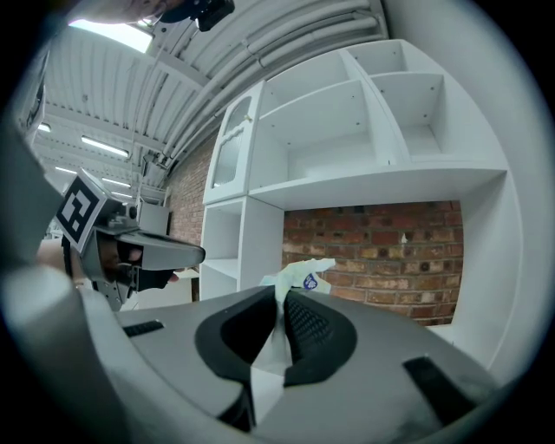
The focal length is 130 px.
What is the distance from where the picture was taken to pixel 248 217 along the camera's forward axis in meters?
0.403

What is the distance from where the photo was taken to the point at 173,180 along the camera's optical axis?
239.9 centimetres

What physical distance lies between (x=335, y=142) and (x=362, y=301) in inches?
26.82

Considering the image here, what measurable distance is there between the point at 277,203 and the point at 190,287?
113.6 centimetres

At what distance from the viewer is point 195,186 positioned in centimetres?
147.7

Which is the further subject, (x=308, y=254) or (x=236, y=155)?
(x=308, y=254)

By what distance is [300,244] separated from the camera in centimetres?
61.1

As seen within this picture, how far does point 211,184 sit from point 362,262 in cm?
71.7

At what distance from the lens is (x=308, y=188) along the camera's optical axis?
1.068ft

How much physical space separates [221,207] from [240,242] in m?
0.222

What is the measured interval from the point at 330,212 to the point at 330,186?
27.5 cm

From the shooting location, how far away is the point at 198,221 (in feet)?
4.194

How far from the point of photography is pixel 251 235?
407 millimetres

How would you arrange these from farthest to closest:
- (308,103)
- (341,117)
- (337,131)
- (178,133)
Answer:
(178,133) > (337,131) > (341,117) > (308,103)

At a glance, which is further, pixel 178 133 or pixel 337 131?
pixel 178 133

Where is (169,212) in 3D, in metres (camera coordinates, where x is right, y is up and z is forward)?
(-2.184, 0.150, 2.178)

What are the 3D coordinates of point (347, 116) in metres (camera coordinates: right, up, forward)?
(0.256, 0.388, 0.379)

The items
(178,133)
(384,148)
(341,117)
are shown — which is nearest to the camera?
(384,148)

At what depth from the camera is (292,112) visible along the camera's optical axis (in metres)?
0.398

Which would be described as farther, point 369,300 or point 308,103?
point 369,300

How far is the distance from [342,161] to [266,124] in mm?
346

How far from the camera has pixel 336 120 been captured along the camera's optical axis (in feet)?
1.344

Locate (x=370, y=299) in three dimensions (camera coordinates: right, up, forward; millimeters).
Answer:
(366, -316, 410)
